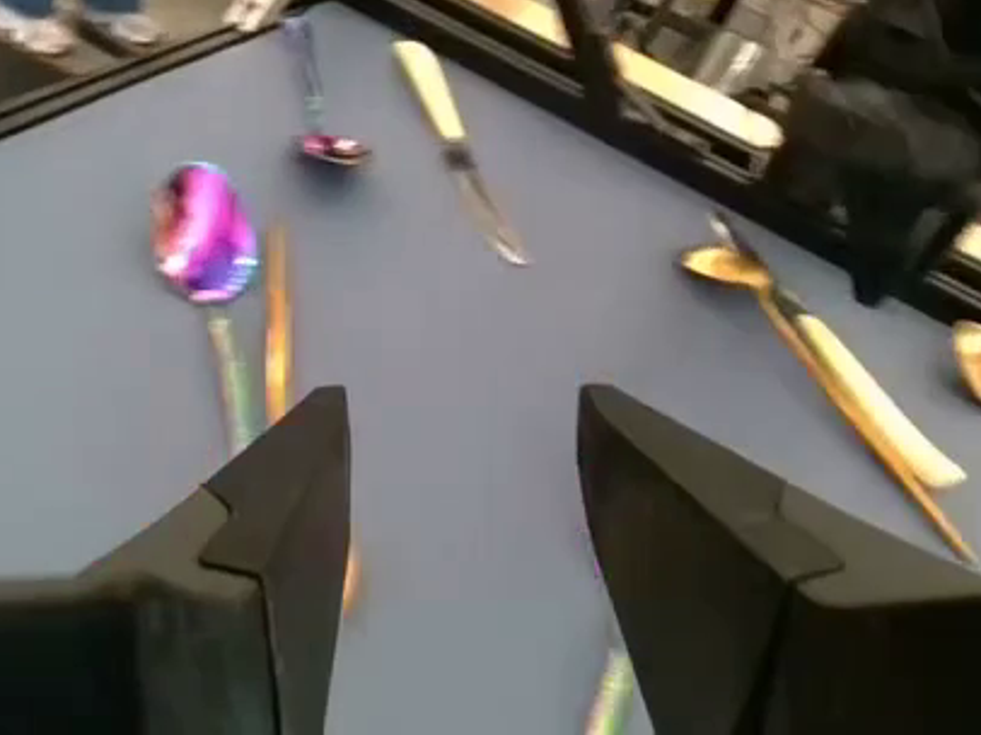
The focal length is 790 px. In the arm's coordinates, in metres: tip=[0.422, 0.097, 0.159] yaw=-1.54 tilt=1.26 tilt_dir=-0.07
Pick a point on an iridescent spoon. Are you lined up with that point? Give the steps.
Iridescent spoon: pixel (201, 230)
Spot straight below the gripper: below the image
Gap right in the image ≈ -0.053 m
Gap up in the image ≈ 0.206 m
Image right, in the arm's axes = (cos(yaw), sin(yaw)) = (cos(-1.54), sin(-1.54)) = (0.031, -1.000)
Image up, in the arm's axes = (-sin(yaw), cos(yaw)) = (1.000, 0.031)
Move = gap right * image right + gap up * image up = -0.053 * (0.031, -1.000) + 0.206 * (1.000, 0.031) = (0.204, 0.059) m
Target = tip + move = (0.422, 0.097) + (0.204, 0.059) = (0.626, 0.156) m
Length of the move = sqrt(0.204^2 + 0.059^2) = 0.212 m
Lined up (within 0.02 m)? 0.212 >= 0.02, so no
